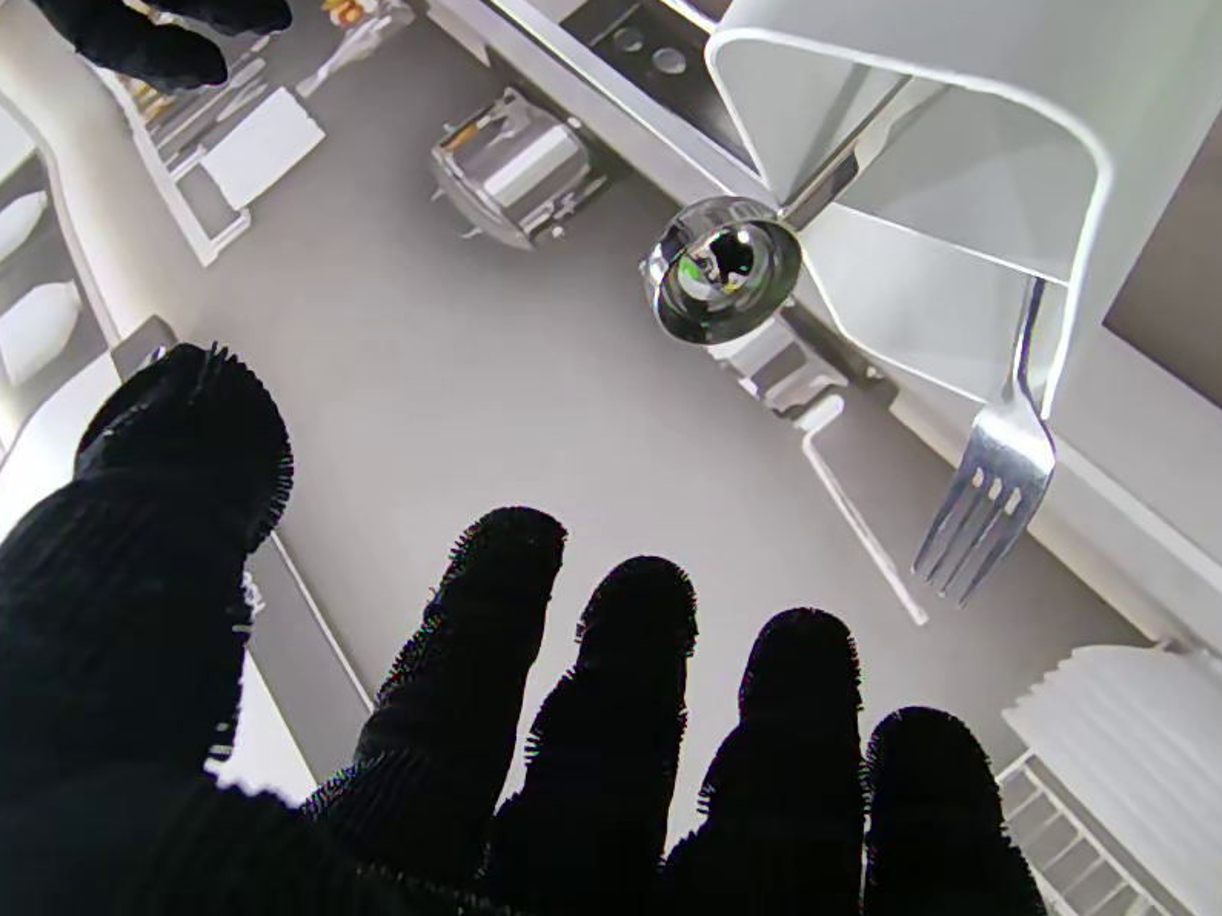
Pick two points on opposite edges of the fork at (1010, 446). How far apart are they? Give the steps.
True size ≈ 2.2 cm
Edge pixels: (971, 430), (1055, 465)
Apparent size = √((1055 − 971)² + (465 − 430)²) = 91 px
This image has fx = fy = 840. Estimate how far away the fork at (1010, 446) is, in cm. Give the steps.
Depth = focal length × true size ÷ apparent size = 840 × 2.2 ÷ 91 = 20.3 cm
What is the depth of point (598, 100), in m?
0.61
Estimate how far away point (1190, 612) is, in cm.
37.3
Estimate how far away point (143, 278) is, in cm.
70.9
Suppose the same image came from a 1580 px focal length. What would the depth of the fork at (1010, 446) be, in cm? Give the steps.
Depth = focal length × true size ÷ apparent size = 1580 × 2.2 ÷ 91 = 38.2 cm
